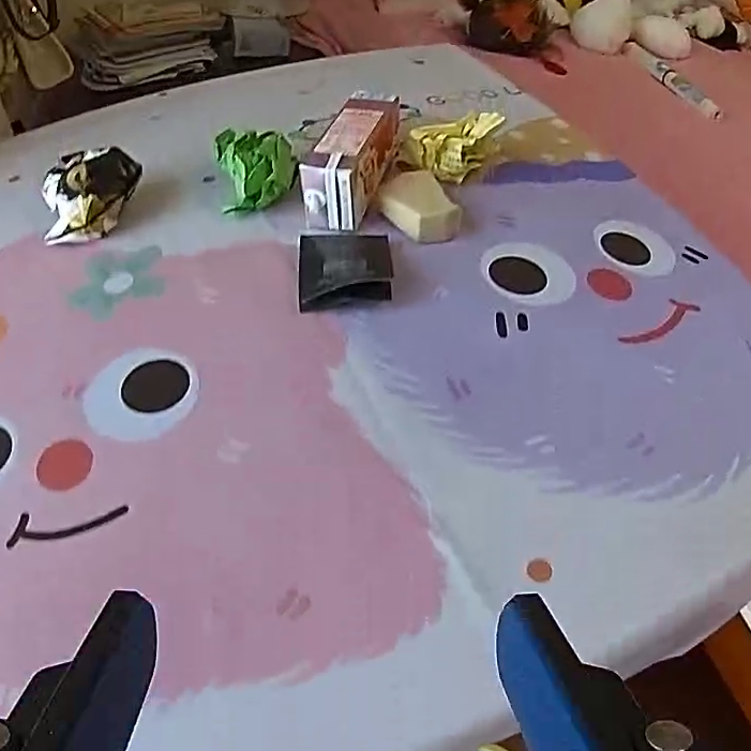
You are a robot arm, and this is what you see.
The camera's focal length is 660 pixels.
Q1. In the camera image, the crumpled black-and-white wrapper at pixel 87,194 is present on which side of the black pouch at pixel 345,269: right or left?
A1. Left

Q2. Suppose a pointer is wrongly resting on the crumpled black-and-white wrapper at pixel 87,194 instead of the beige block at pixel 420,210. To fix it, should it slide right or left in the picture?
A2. Right

